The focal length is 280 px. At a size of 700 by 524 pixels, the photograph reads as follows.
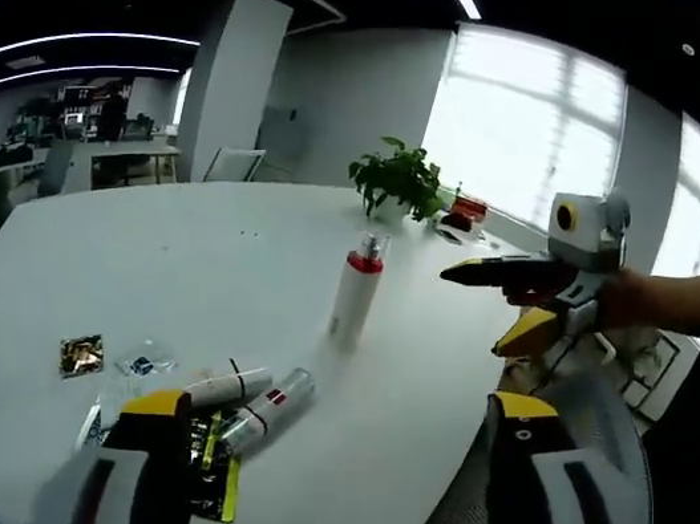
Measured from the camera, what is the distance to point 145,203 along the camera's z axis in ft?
2.18

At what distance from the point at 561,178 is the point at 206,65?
3460mm

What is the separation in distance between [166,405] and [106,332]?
11.71 inches

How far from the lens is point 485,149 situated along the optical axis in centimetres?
215.4

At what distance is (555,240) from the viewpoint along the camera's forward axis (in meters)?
0.22

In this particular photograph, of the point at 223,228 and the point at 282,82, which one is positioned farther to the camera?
the point at 282,82

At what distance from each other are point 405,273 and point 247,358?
466 millimetres

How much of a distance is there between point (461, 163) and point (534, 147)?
717 mm

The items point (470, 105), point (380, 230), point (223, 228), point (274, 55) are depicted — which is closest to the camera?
point (223, 228)

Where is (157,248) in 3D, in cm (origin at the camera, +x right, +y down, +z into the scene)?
(-38.3, -3.0, 46.5)

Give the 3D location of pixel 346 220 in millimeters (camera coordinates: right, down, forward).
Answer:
(-14, -145, 986)

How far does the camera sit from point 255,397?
0.841ft

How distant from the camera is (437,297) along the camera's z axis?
0.61 metres

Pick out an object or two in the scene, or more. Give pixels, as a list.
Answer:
- sachet (81, 354)

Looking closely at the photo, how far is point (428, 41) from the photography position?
2.15 m

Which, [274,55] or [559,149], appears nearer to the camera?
[559,149]

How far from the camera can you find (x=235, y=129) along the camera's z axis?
2572mm

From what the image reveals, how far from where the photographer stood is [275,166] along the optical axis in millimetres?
3589
